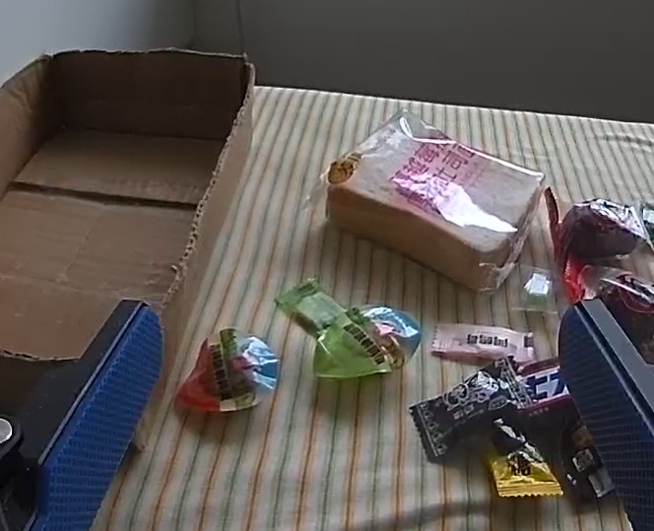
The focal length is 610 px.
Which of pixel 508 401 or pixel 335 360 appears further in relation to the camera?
pixel 335 360

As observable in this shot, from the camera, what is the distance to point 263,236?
35.7 cm

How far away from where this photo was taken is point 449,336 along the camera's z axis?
29.9cm

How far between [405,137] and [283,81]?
0.57 m

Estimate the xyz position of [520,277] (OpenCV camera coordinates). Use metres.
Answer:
(0.110, 0.009, 0.335)

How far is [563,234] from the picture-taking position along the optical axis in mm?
331

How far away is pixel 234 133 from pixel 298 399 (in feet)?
0.47

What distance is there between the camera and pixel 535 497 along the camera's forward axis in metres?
0.23

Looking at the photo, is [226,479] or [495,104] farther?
[495,104]

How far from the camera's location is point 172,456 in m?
0.25

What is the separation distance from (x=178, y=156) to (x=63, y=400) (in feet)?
1.11

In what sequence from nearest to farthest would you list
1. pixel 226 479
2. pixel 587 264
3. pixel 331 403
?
pixel 226 479, pixel 331 403, pixel 587 264

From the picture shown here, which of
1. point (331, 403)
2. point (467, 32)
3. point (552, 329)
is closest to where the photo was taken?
point (331, 403)

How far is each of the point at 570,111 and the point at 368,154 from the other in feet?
2.06

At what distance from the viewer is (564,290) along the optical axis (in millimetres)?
326

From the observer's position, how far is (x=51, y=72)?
15.70 inches

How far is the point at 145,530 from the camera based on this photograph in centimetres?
22.1

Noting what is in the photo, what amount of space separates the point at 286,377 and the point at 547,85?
0.71 meters

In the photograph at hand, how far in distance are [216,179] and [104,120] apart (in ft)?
0.61

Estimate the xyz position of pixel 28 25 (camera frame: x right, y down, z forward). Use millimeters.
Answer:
(-260, -192, 443)

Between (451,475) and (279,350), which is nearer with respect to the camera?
(451,475)

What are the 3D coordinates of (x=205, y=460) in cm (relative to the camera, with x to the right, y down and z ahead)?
(-5.2, 8.4, 24.7)

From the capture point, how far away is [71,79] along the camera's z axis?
40.5 cm
